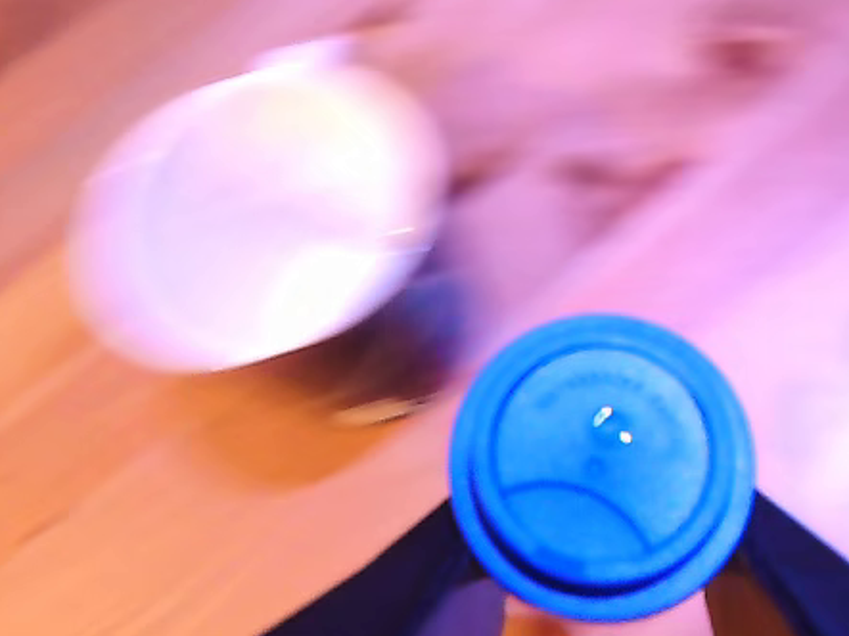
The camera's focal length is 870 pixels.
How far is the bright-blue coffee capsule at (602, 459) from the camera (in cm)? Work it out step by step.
Physical span: about 3.4 cm
Edge pixels: (602, 315), (602, 619)
Apparent span = 619 - 315 = 304 px
Depth = focal length * physical span / apparent span = 870 * 3.4 / 304 = 9.7 cm
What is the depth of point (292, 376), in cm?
27.8
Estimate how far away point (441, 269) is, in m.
0.285
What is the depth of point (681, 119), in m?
0.292
